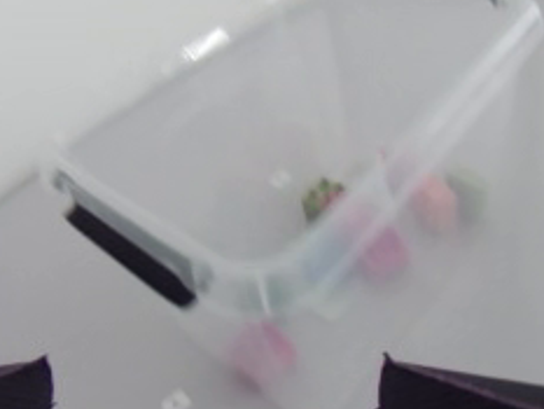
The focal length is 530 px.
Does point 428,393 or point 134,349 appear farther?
point 134,349

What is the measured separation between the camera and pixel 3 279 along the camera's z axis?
1.545 ft

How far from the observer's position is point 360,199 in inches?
7.71

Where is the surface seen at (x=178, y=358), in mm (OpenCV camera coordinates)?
(-67, 112, 368)

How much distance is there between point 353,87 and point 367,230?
10.96 inches

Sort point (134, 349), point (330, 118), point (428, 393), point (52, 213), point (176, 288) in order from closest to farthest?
point (428, 393)
point (176, 288)
point (134, 349)
point (330, 118)
point (52, 213)

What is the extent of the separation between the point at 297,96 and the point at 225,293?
0.255m

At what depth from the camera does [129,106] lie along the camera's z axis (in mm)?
310

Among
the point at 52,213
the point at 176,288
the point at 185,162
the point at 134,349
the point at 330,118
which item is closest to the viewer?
the point at 176,288

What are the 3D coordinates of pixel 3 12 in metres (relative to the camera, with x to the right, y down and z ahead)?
(-0.289, -0.217, 0.502)

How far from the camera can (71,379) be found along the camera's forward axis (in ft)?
1.211

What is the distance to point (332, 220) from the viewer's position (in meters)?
0.188

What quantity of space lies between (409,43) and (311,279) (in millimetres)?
269

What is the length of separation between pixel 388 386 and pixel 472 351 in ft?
0.846

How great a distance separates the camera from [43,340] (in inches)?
15.92

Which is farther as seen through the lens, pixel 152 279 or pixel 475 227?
pixel 475 227

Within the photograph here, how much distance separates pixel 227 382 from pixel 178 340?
0.056m

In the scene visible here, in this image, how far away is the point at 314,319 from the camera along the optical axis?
1.218 ft

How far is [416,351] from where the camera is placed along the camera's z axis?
33.6cm

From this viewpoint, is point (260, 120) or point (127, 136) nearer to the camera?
point (127, 136)

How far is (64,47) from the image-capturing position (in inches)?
22.51

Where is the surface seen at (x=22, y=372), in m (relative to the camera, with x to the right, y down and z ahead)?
(-0.044, 0.030, 0.083)

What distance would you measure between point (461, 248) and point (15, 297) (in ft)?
1.298
